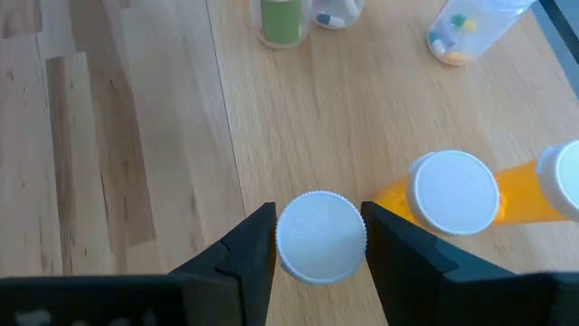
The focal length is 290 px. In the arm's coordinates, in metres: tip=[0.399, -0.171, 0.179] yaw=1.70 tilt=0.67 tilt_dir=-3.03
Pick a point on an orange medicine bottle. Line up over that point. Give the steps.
Orange medicine bottle: pixel (320, 237)
Spot straight below the gripper: (323, 213)
Error right in the image ≈ -0.003 m
Error up in the image ≈ -0.010 m
Image right, in the arm's axes = (cos(yaw), sin(yaw)) = (cos(1.70), sin(1.70)) = (-0.129, 0.992)
Image up, in the arm's axes = (-sin(yaw), cos(yaw)) = (-0.992, -0.129)
Move = error right × image right + error up × image up = -0.003 × (-0.129, 0.992) + (-0.010) × (-0.992, -0.129) = (0.010, -0.002) m
Target = tip + move = (0.399, -0.171) + (0.010, -0.002) = (0.409, -0.173) m
Length of the move = √(0.010² + (-0.002)²) = 0.010 m
Lined up to begin with (within 0.02 m)? 0.010 < 0.02, so yes
